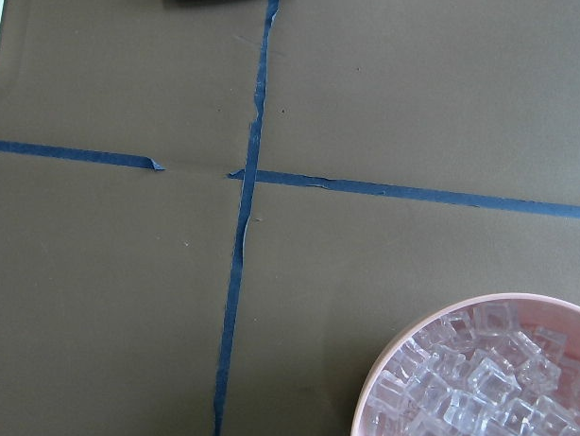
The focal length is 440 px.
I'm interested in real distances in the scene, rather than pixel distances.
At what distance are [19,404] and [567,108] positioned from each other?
0.53 m

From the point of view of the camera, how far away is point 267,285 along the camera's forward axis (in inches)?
14.52

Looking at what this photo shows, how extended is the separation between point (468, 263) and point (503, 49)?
0.612ft

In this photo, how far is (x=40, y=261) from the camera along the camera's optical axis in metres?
0.38

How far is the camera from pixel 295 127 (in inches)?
14.80

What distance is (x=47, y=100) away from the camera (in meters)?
0.38

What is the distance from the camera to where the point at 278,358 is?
365 millimetres

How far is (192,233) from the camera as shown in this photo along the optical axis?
1.224 ft

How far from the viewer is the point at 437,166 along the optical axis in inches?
14.59

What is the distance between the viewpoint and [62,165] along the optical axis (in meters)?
0.38

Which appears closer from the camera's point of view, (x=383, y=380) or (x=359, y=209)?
(x=383, y=380)

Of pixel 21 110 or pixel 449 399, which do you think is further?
pixel 21 110

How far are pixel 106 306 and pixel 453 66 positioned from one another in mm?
361

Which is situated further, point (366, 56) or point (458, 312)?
point (366, 56)

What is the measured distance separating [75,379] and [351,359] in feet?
0.76

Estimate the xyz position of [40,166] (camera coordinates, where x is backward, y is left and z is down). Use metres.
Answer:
(-0.380, 0.217, -0.044)

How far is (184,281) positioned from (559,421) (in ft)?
0.97

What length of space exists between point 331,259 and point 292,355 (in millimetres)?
86

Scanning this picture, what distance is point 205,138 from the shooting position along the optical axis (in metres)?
0.38

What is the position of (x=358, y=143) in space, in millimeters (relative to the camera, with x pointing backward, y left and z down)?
(-374, -59, -64)

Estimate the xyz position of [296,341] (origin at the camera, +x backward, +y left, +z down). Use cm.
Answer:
(-36.5, -0.5, 10.3)
